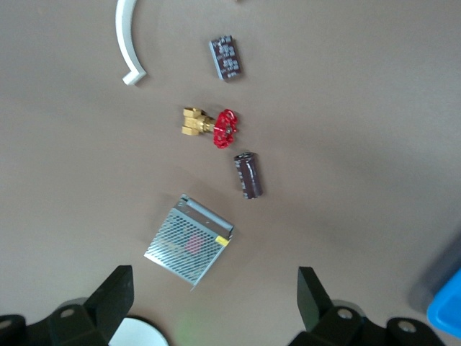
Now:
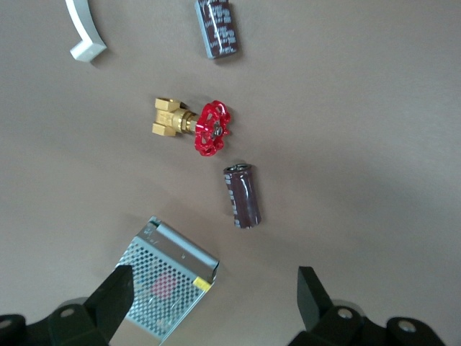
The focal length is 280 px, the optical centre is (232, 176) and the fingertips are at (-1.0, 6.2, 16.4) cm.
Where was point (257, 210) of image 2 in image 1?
[259, 185]
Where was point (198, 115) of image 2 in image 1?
[214, 120]
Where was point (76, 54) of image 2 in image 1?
[127, 81]
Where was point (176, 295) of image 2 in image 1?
[203, 250]
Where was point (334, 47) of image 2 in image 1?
[311, 65]
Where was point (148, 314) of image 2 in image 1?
[183, 265]
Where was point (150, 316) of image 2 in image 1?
[185, 267]
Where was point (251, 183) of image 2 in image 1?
[254, 166]
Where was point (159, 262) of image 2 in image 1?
[190, 226]
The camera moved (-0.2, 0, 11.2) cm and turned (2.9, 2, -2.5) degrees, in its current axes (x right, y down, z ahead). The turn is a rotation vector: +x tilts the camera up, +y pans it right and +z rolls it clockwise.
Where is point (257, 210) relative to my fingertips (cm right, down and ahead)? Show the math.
In image 1: (259, 185)
Lens distortion: small, but the parallax is too slight for a reliable depth
Depth ≈ 29.5 cm
Right of the camera = (x - centre x) · depth / focal length = (257 - 232) · 29.5 / 280 = 2.6 cm
Down from the camera = (y - centre y) · depth / focal length = (210 - 176) · 29.5 / 280 = 3.6 cm
From the fingertips = (right, down, depth) - fingertips = (2.6, 3.6, 29.5) - (-1.0, 6.2, 16.4) = (3.6, -2.6, 13.1) cm
Between the fingers? no
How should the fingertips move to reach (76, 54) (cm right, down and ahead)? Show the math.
In image 1: (127, 81)
Lens distortion: small
With the camera's turn undone = (127, 81) rotated by (-2.9, -2, 2.5) degrees = (121, 91)
Parallax in x = 121 - 76 = 45 px
Pixels from centre = 121 - 232 = -111 px
Depth = (focal length · move right - pixels from centre · move ahead) / parallax = (280 · (-0.2) - (-111) · 11.2) / 45 = (-56 - (-1243.2)) / 45 = 1187.2 / 45 = 26.4 cm
Right of the camera ≈ -14.9 cm
Down from the camera ≈ -11.6 cm
From the fingertips = (right, down, depth) - fingertips = (-14.9, -11.6, 26.4) - (-1.0, 6.2, 16.4) = (-13.9, -17.8, 10.0) cm
Between the fingers? no
